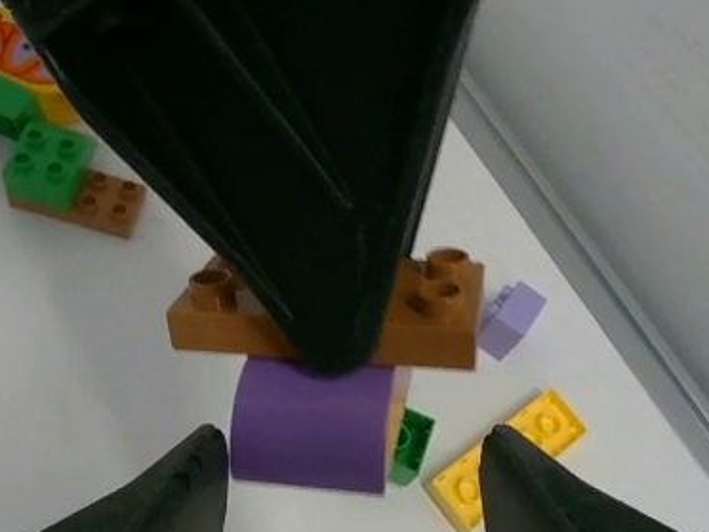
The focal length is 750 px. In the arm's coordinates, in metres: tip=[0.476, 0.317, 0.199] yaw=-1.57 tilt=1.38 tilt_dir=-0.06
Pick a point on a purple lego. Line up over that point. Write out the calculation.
Purple lego: at (509, 317)
Spot straight below the gripper: (353, 450)
Offset right in the image ≈ 0.138 m
Offset up in the image ≈ 0.156 m
Image right, in the arm's axes = (cos(yaw), sin(yaw)) = (cos(-1.57), sin(-1.57)) = (0.001, -1.000)
Image up, in the arm's axes = (-sin(yaw), cos(yaw)) = (1.000, 0.001)
Move = offset right * image right + offset up * image up = 0.138 * (0.001, -1.000) + 0.156 * (1.000, 0.001) = (0.156, -0.138) m
New position = tip + move = (0.476, 0.317) + (0.156, -0.138) = (0.632, 0.179) m
Distance to move = sqrt(0.156^2 + (-0.138)^2) = 0.208 m
Lined up to begin with (within 0.02 m)? 0.208 >= 0.02, so no
